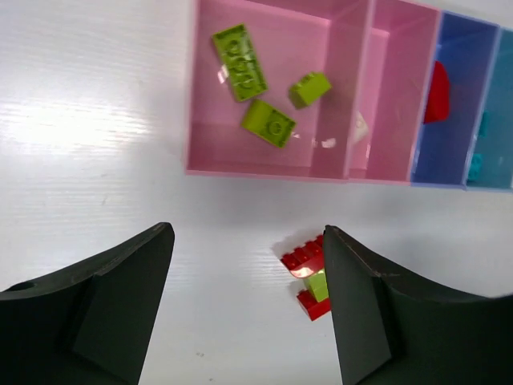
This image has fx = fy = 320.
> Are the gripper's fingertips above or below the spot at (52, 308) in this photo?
above
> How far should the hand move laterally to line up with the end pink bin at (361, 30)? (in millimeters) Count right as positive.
98
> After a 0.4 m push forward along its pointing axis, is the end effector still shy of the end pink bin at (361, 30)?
no
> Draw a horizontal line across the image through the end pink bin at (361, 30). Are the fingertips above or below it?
below
